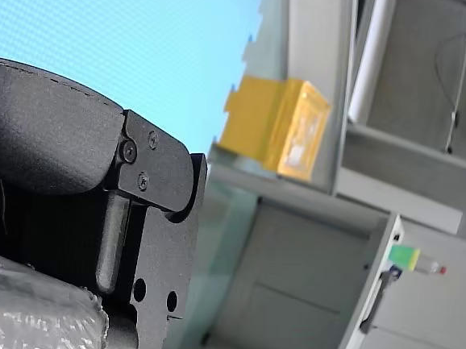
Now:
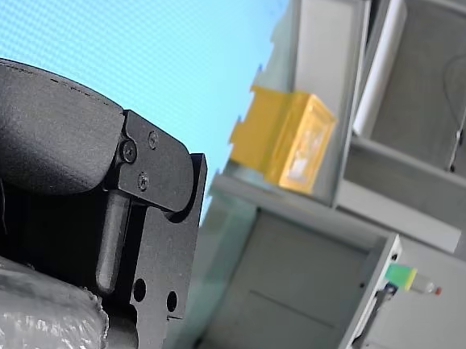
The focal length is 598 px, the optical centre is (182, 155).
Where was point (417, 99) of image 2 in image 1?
[410, 83]
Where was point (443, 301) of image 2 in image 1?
[448, 282]
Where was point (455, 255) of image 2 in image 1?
[457, 236]
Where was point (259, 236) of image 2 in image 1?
[261, 227]
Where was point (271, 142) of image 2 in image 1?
[267, 130]
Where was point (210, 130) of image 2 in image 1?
[204, 100]
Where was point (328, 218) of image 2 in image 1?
[328, 205]
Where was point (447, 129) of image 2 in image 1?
[442, 111]
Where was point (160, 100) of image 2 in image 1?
[154, 67]
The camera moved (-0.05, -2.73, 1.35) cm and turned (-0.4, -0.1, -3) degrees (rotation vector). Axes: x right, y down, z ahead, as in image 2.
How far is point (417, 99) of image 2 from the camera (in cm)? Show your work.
Match in image 1: (410, 83)
Lens distortion: too large to triangulate
Estimated depth: about 194.7 cm
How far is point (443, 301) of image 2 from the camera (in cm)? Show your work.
Match in image 1: (448, 282)
Lens distortion: too large to triangulate
Estimated depth: about 170.7 cm
